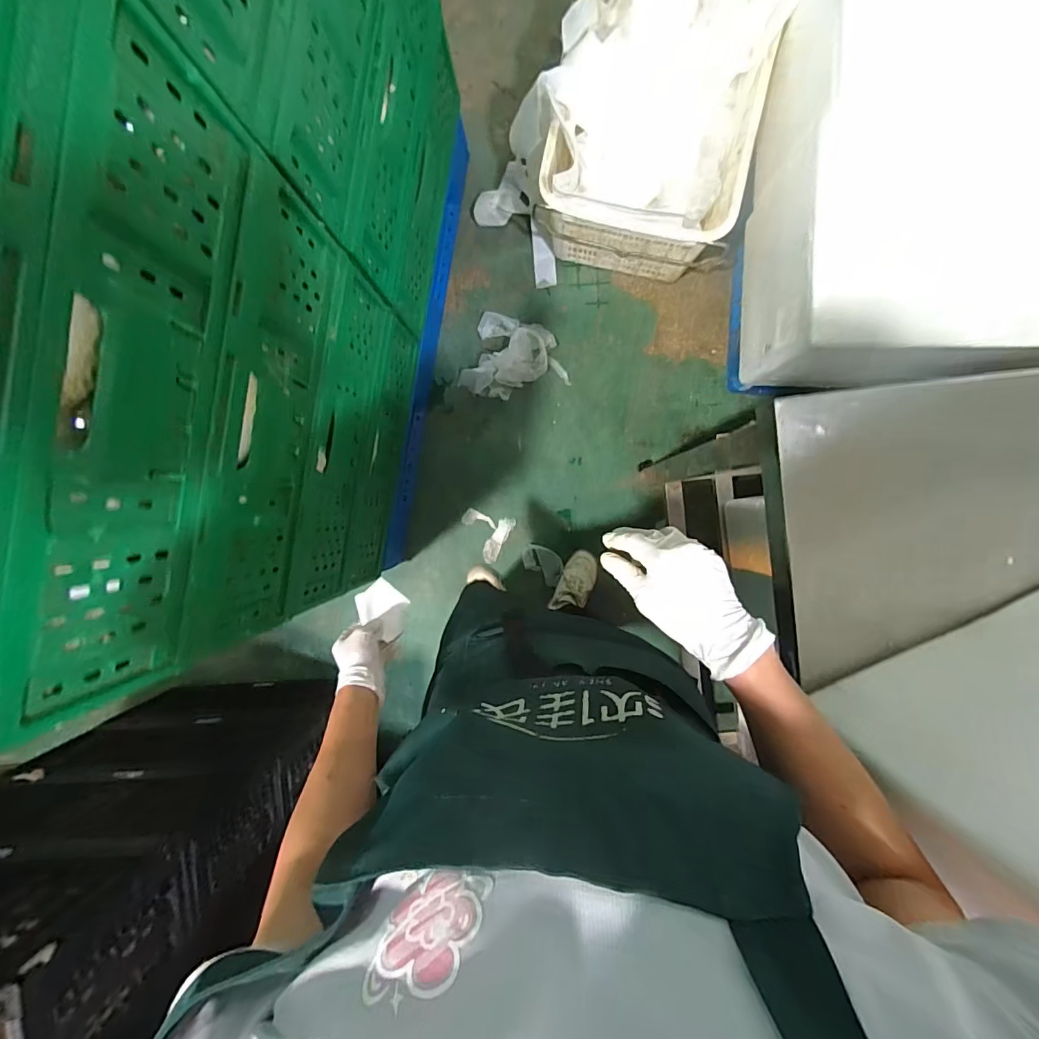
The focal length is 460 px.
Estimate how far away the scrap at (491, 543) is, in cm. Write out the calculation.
Edges: (512, 519), (488, 565)
Real size: about 14.6 cm
Size in the image = sqrt((512 - 488)^2 + (565 - 519)^2) = 52 px
Depth = focal length * real size / size in the image = 460 * 14.6 / 52 = 129.2 cm
